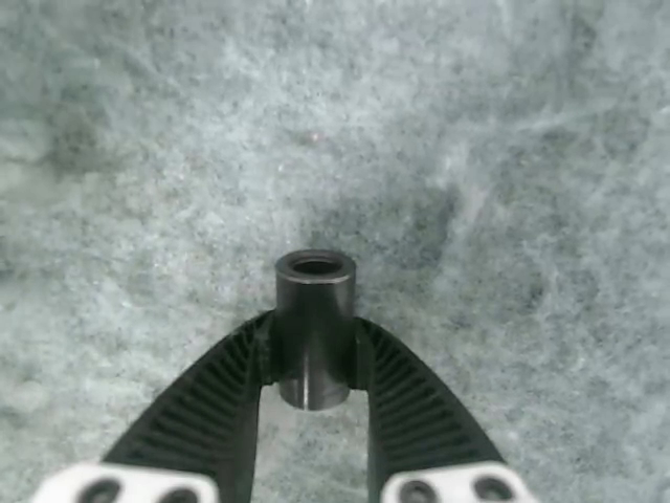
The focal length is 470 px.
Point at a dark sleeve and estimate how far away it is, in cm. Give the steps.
Location: (313, 300)
Edges: (314, 249), (316, 410)
Span in pixels = sqrt((316 - 314)**2 + (410 - 249)**2) = 161 px
Actual span ~ 4.0 cm
Depth = focal length * actual span / span in pixels = 470 * 4.0 / 161 = 11.7 cm
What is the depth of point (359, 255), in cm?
13.1
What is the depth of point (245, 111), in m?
0.123
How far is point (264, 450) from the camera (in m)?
0.141
